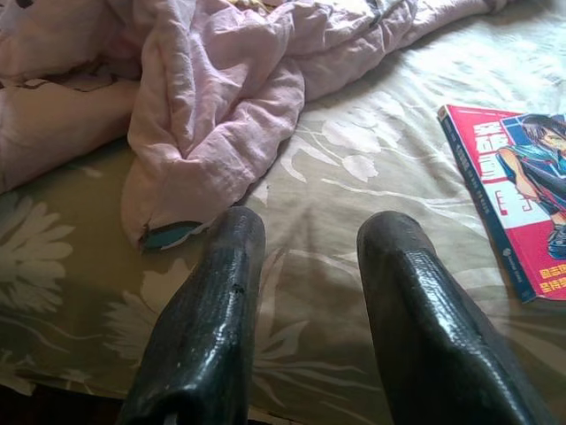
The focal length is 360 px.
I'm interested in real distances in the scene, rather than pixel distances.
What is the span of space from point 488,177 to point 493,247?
0.06 metres

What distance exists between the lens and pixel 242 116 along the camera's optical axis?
0.818 feet

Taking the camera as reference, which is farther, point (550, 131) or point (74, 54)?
point (550, 131)

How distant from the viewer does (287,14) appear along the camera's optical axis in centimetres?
27.5

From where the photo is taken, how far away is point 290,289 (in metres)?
0.23

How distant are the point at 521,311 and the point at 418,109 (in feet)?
0.68

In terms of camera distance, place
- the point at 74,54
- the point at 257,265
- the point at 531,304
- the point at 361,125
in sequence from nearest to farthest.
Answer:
the point at 257,265, the point at 531,304, the point at 74,54, the point at 361,125

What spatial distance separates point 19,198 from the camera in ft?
0.77

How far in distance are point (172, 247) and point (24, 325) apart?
15.0cm

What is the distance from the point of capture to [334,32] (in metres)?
0.31

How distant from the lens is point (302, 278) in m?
0.23

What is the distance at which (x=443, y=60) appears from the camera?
0.42 metres

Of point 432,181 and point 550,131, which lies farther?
point 550,131

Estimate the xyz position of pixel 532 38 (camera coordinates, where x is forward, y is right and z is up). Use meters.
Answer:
(0.506, 0.358, 0.253)

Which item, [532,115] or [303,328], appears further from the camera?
[532,115]

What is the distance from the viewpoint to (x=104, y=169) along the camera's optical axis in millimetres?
244

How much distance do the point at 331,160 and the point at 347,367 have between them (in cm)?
14.8

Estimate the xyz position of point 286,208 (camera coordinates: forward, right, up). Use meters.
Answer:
(0.245, 0.001, 0.004)

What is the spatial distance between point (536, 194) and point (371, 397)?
7.45 inches

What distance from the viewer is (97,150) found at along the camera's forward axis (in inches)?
9.86

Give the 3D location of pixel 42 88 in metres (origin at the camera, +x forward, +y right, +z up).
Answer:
(0.239, -0.163, 0.085)

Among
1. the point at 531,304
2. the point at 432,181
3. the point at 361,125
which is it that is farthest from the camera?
the point at 361,125

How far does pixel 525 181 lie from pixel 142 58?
285 millimetres
